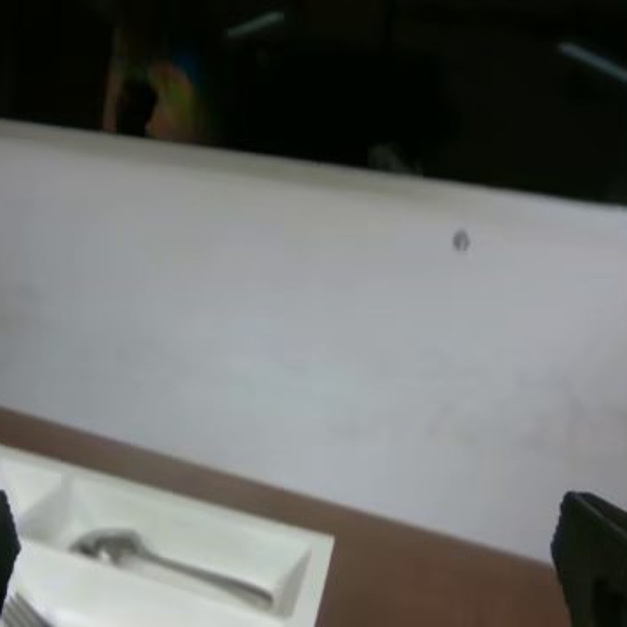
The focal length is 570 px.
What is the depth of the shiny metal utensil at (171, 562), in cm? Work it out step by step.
True size ≈ 17.8 cm
Endpoints: (84, 536), (266, 590)
Size in the image = √((266 − 84)² + (590 − 536)²) = 190 px
Distance from the camera = focal length × true size ÷ size in the image = 570 × 17.8 ÷ 190 = 53.4 cm
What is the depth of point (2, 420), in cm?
75.1
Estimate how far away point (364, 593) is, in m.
0.532
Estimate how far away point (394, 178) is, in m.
0.619
